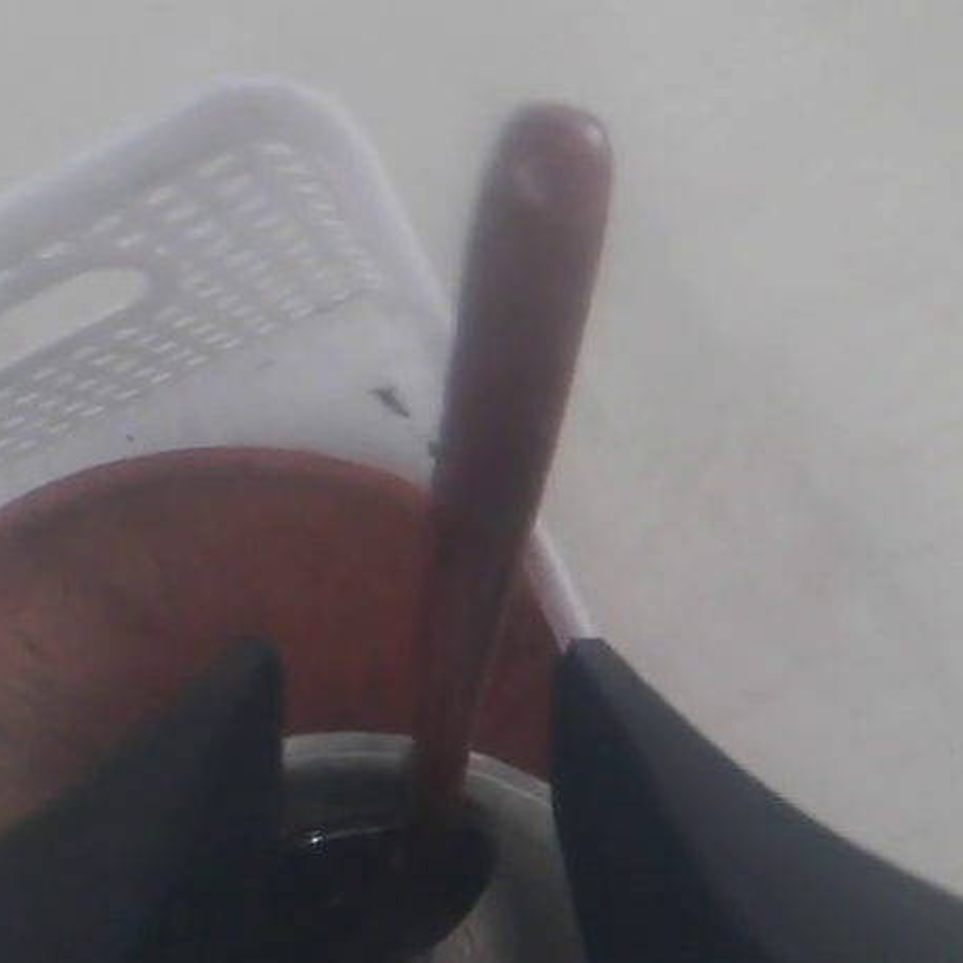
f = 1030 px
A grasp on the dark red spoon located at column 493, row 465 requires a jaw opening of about 2.4 centimeters.
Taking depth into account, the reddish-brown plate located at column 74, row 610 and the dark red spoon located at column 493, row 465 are 8.7 centimeters apart.
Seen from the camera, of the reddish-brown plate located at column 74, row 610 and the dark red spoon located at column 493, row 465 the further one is the dark red spoon.
